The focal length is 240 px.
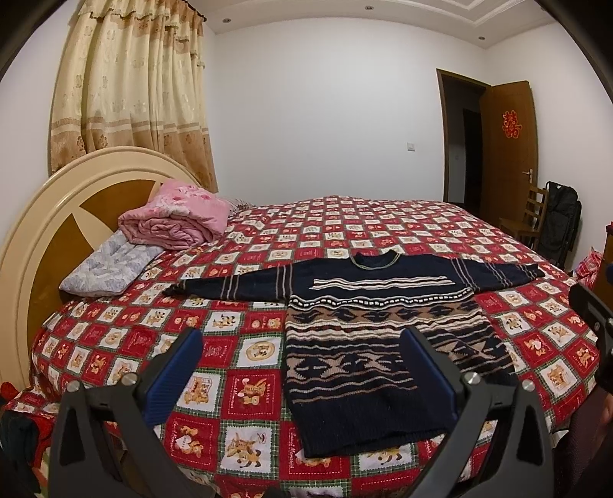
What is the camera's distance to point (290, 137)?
2.118 meters

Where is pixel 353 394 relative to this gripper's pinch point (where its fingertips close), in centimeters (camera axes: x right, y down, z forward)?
(7.7, 15.8, 16.4)

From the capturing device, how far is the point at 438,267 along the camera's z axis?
1.977 feet

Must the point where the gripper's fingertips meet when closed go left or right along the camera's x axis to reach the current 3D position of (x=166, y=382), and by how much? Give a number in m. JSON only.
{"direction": "left", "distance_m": 0.053}

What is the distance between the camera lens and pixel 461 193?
11.674 ft

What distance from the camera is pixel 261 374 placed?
1.157 feet

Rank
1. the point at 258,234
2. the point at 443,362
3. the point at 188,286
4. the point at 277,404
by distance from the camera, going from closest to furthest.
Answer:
the point at 443,362 → the point at 277,404 → the point at 188,286 → the point at 258,234

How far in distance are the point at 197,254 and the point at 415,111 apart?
2.520 metres

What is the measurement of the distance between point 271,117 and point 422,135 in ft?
5.316

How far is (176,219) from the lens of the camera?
2.967ft

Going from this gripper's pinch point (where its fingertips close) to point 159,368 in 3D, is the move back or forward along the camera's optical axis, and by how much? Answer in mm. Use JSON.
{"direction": "back", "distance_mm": 55}

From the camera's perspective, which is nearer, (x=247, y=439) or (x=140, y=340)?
(x=247, y=439)

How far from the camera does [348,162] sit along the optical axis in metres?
2.209

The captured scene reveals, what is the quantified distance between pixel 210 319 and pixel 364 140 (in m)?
2.296

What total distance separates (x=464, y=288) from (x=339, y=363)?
38.9cm

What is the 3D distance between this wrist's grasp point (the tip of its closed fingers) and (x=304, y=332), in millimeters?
302

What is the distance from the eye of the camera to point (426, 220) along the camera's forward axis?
106.0 centimetres

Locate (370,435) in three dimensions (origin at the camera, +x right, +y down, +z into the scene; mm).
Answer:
(93, 230, 237)

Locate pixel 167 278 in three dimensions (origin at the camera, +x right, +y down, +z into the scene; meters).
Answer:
(-0.442, 0.057, 0.696)

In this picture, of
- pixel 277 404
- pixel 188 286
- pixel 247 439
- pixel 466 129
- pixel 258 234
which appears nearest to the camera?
pixel 247 439

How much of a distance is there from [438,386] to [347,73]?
2.678 metres

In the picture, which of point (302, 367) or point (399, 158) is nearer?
point (302, 367)

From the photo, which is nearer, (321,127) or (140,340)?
(140,340)

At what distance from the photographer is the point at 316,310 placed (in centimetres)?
47.2

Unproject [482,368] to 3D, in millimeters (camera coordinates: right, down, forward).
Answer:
(303, 178, 269)

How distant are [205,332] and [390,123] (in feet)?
8.235

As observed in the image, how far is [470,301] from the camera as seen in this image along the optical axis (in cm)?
43.2
